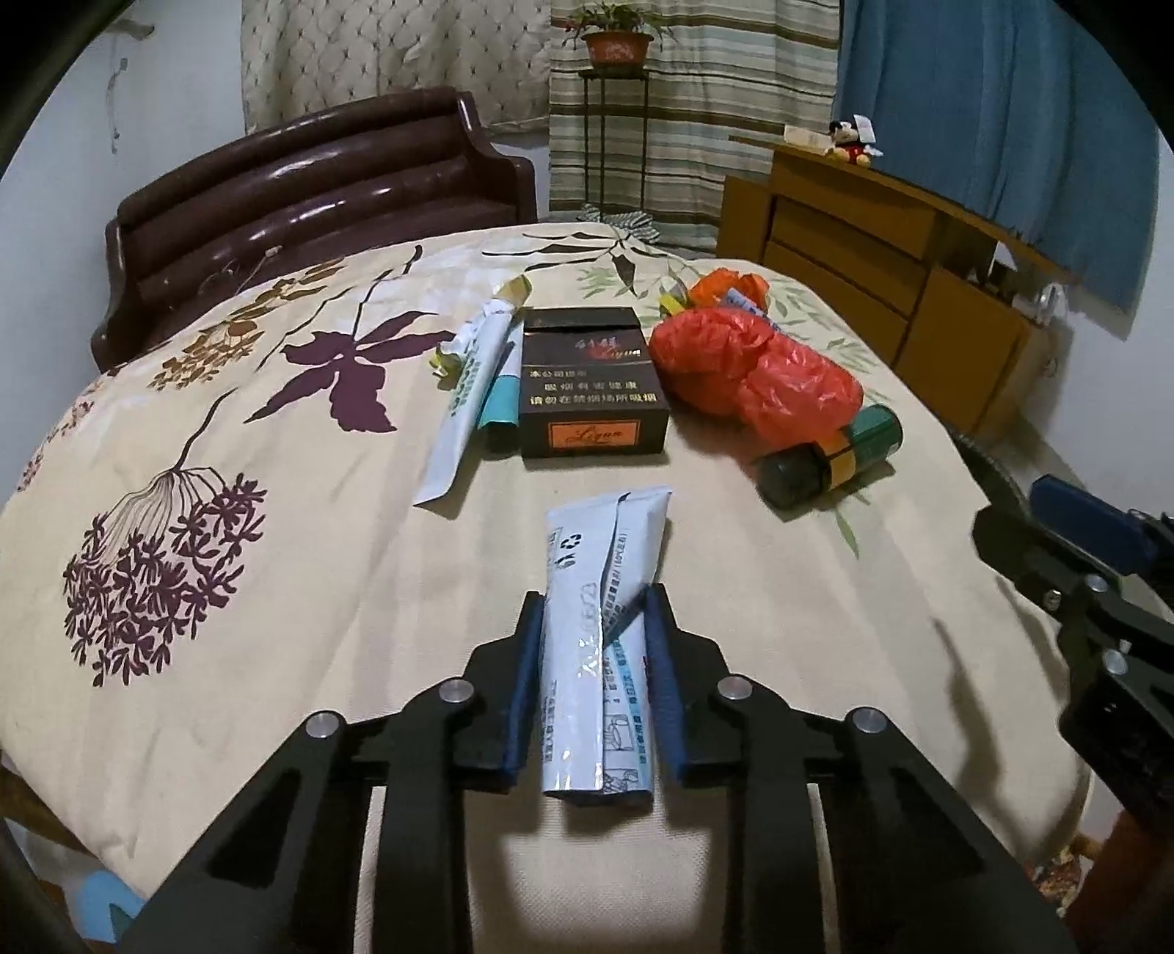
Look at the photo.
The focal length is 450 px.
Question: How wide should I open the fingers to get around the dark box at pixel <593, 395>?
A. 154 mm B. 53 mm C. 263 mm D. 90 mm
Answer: B

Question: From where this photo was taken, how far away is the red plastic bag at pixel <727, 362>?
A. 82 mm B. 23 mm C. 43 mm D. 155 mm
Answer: D

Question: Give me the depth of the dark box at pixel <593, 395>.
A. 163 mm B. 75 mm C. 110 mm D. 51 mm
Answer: A

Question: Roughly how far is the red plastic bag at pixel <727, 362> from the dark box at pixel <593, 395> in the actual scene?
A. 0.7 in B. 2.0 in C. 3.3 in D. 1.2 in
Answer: B

